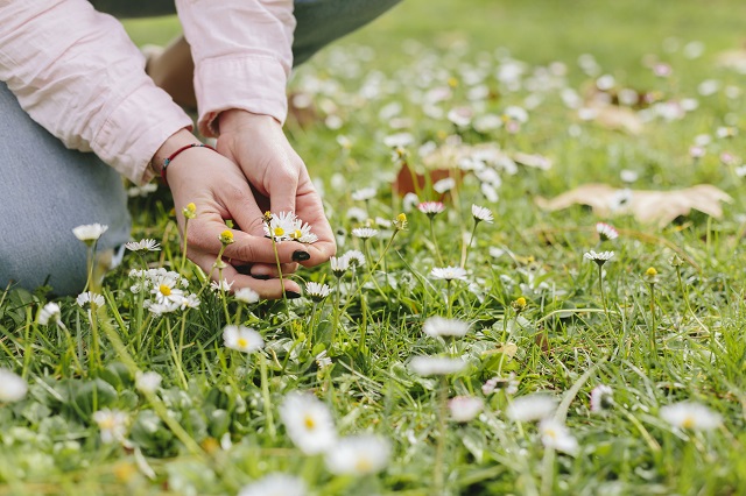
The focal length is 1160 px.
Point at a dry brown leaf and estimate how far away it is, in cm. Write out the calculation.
Location: (642, 203)
Edge pixels: (535, 200), (731, 200)
Apparent size = 731 - 535 = 196 px
True size ≈ 14.3 cm
Depth = focal length * true size / apparent size = 1160 * 14.3 / 196 = 84.6 cm
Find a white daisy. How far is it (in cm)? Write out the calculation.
Location: (358, 455)
Edge pixels: (325, 460), (391, 450)
Apparent size = sqrt((391 - 325)^2 + (460 - 450)^2) = 67 px
True size ≈ 2.7 cm
Depth = focal length * true size / apparent size = 1160 * 2.7 / 67 = 46.7 cm
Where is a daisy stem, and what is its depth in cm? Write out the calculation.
Location: (441, 438)
Edge pixels: (437, 494), (443, 375)
Apparent size = sqrt((443 - 437)^2 + (494 - 375)^2) = 119 px
True size ≈ 5.2 cm
Depth = focal length * true size / apparent size = 1160 * 5.2 / 119 = 50.7 cm
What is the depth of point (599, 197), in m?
0.863
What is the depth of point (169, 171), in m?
0.660
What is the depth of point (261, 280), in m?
0.635
